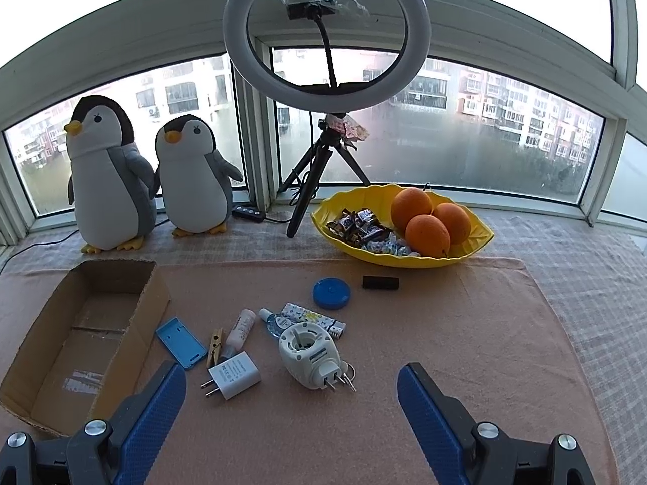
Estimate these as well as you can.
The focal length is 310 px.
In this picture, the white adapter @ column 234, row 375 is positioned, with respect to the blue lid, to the left.
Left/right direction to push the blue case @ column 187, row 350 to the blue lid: right.
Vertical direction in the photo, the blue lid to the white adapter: down.
